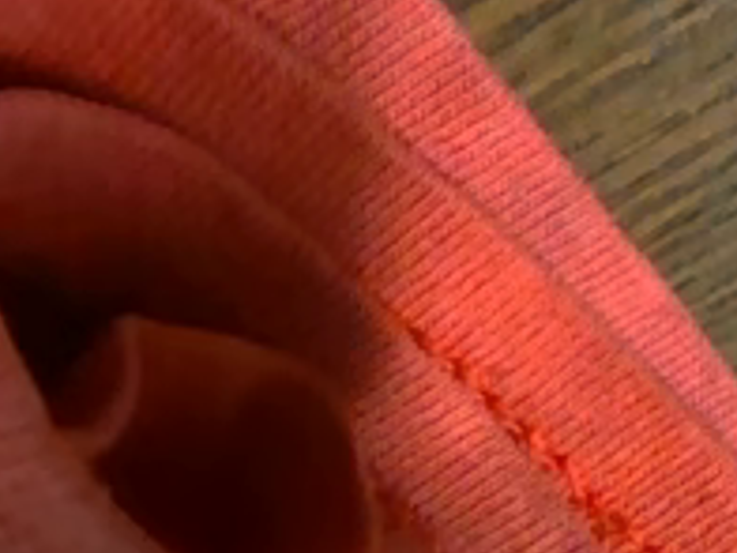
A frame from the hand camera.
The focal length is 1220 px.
If I'm looking through this camera, how far away is the point at [580, 50] in centimeters? No need to be exact.
Answer: 7 centimetres
Would you say the point at [671, 122] sits under 6 centimetres away from the camera?
Answer: No
Compute the norm of the vector from the point at [73, 231] to the point at [580, 50]. Use centimeters. No need to be exact.
Answer: 3 centimetres
please estimate depth for the point at [310, 363]
Use centimeters. No need to be exact.
Answer: 8 centimetres
